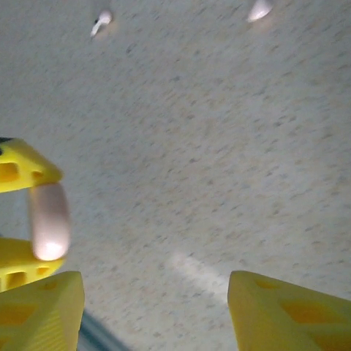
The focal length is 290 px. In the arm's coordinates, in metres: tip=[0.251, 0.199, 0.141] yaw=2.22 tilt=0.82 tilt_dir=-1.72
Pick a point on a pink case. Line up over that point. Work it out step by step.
Pink case: at (49, 219)
Spot straight below the gripper: (269, 241)
Error right in the image ≈ -0.078 m
Error up in the image ≈ 0.019 m
Image right, in the arm's axes = (cos(yaw), sin(yaw)) = (cos(2.22), sin(2.22)) = (-0.605, 0.797)
Image up, in the arm's axes = (-sin(yaw), cos(yaw)) = (-0.797, -0.605)
Move = error right · image right + error up · image up = -0.078 · (-0.605, 0.797) + 0.019 · (-0.797, -0.605) = (0.032, -0.074) m
Goal = tip + move = (0.251, 0.199) + (0.032, -0.074) = (0.283, 0.125) m
Length of the move = √(0.032² + (-0.074)²) = 0.081 m
Lined up before moving (within 0.02 m)? 0.081 ≥ 0.02, so no
